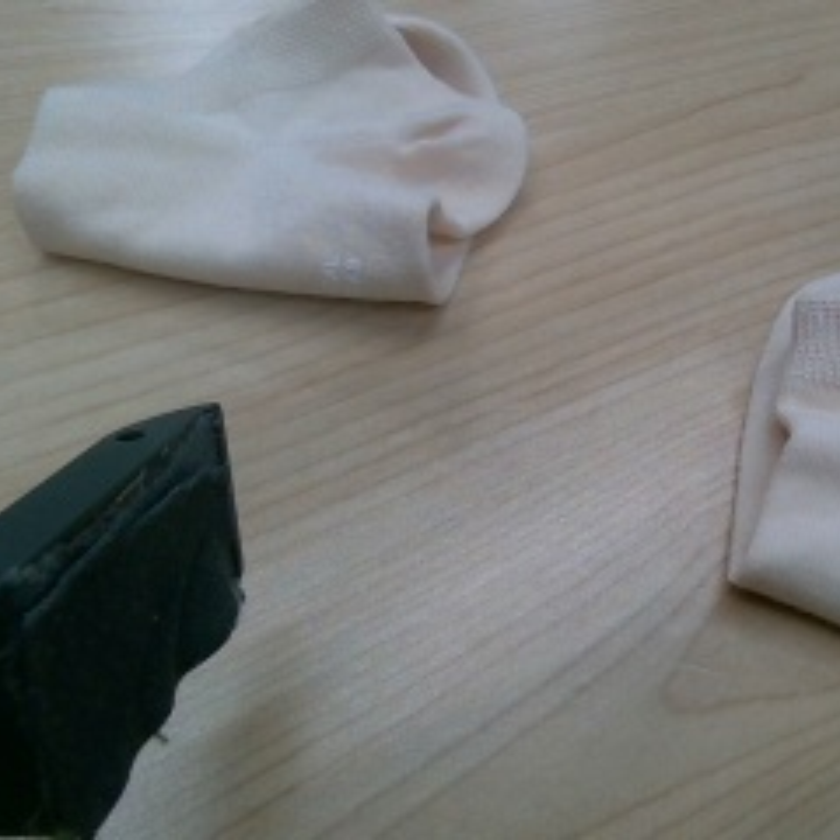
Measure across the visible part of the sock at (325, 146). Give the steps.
Real size ≈ 9.7 cm
Edges: (38, 120), (522, 164)
Apparent size = sqrt((522 - 38)^2 + (164 - 120)^2) = 486 px
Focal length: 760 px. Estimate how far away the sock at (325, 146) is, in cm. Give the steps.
Distance = focal length * real size / apparent size = 760 * 9.7 / 486 = 15.2 cm
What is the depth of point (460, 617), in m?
0.119
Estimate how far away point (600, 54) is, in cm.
22.2
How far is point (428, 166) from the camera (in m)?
0.164
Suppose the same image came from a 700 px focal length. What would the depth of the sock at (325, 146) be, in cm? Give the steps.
Distance = focal length * real size / apparent size = 700 * 9.7 / 486 = 14.0 cm
